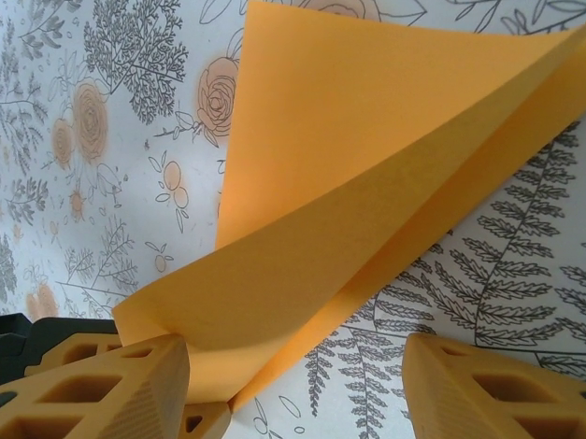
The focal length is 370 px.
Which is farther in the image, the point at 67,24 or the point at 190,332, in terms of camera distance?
the point at 67,24

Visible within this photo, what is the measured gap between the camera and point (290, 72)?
0.10 metres

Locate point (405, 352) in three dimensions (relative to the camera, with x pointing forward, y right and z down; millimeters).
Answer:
(95, 29, 34)

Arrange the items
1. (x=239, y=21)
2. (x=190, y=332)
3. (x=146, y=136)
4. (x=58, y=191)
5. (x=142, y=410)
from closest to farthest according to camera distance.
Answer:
(x=142, y=410) → (x=190, y=332) → (x=239, y=21) → (x=146, y=136) → (x=58, y=191)

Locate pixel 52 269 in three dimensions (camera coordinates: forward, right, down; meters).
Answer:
(0.262, -0.172, 0.036)

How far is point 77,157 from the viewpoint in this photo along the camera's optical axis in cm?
20.7

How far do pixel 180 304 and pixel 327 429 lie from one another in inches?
2.61

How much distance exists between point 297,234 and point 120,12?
143 millimetres

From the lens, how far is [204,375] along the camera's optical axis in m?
0.11

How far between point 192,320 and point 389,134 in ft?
0.21

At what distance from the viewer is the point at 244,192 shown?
0.380 feet

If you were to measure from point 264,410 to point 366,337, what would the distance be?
0.193ft

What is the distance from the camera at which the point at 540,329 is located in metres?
0.07

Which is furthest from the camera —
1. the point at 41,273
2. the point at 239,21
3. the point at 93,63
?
the point at 41,273

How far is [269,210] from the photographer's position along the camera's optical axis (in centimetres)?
11.0

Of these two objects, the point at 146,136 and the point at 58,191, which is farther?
the point at 58,191

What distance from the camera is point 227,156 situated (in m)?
0.12

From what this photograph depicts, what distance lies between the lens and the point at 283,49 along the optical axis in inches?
3.93

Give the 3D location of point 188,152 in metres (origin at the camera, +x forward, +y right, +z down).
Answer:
(0.141, -0.040, -0.026)

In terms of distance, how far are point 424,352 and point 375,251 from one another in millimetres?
25

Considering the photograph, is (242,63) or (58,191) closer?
(242,63)

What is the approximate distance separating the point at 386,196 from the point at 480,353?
3.9 centimetres

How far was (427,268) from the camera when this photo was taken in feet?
0.29
